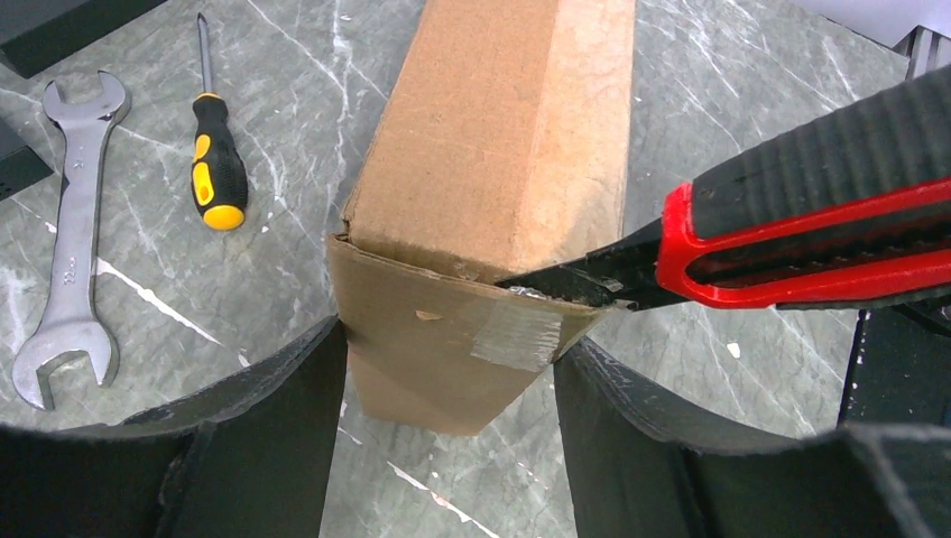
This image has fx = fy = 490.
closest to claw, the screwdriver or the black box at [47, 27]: the screwdriver
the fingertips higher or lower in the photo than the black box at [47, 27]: lower
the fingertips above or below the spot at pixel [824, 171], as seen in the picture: below
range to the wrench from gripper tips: 22.4 cm
